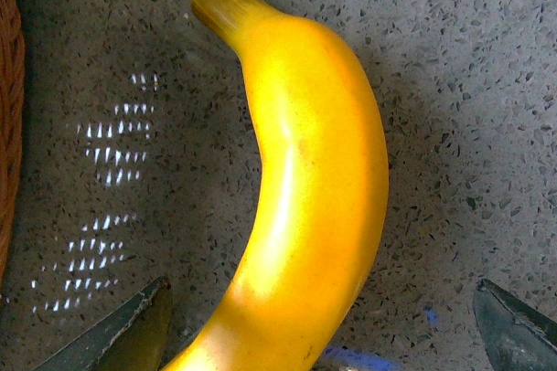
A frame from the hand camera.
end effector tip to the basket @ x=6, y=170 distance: 12 centimeters
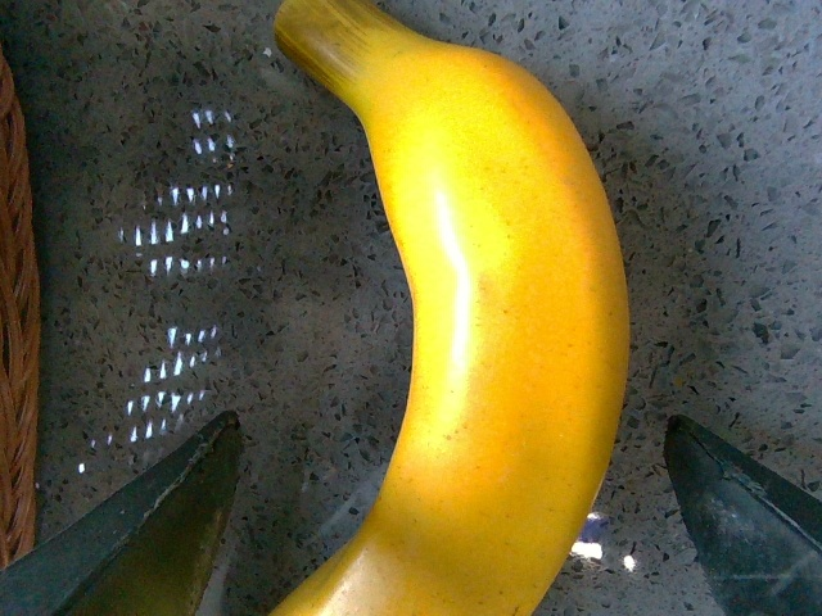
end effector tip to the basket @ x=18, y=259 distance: 11 centimeters
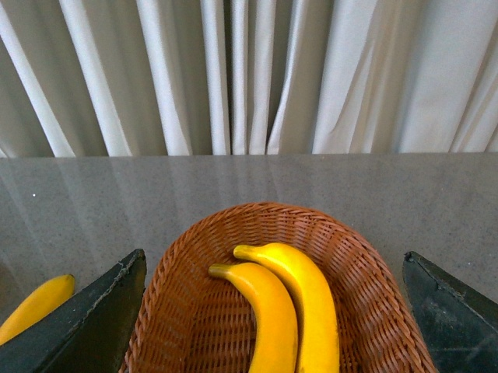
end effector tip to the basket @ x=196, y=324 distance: 26 centimeters
